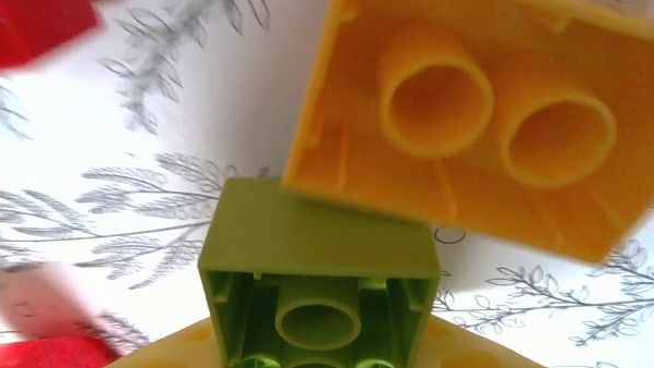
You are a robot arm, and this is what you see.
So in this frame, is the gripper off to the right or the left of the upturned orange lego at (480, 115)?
left

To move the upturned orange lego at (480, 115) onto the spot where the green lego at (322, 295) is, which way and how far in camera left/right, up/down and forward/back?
left: 2.0 cm, down: 2.6 cm, forward: 0.9 cm

